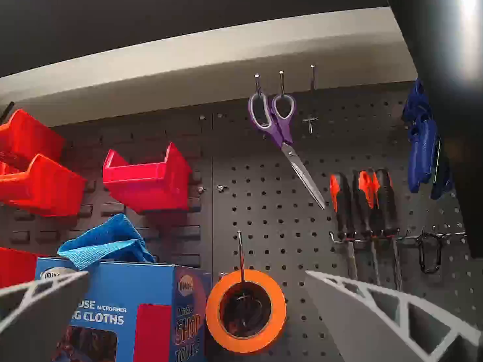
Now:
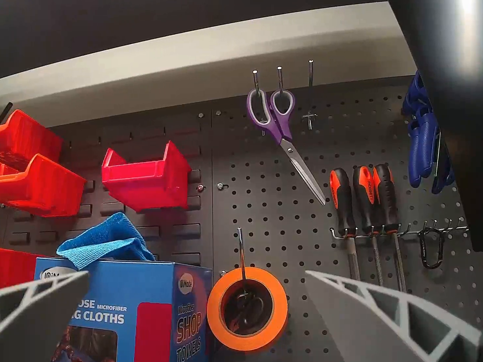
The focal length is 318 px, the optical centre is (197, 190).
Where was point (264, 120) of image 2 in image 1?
[265, 124]
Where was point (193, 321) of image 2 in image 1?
[192, 323]
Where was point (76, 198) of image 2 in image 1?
[77, 198]
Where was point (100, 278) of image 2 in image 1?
[100, 279]
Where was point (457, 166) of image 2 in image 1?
[456, 172]
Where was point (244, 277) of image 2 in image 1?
[243, 280]
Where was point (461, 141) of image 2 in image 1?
[461, 148]
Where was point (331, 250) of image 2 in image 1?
[329, 254]
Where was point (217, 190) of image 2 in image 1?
[217, 193]
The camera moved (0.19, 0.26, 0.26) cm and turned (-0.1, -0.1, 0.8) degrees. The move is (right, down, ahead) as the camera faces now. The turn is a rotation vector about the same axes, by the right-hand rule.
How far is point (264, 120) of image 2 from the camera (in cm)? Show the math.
Match in image 1: (265, 124)
Lens distortion: small
Without the rotation = (265, 124) rotated by (0.1, 0.1, -0.8) degrees = (265, 122)
Shift in y = 122 - 120 = 2 px, too small to triangulate
Depth by eye ≈ 49.2 cm
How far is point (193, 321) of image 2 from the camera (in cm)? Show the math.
Match in image 1: (192, 323)
Lens distortion: small
Without the rotation = (192, 323) rotated by (0.1, 0.1, -0.8) degrees = (194, 322)
Shift in x = 194 - 193 = 1 px, too small to triangulate
Depth by eye ≈ 38.7 cm
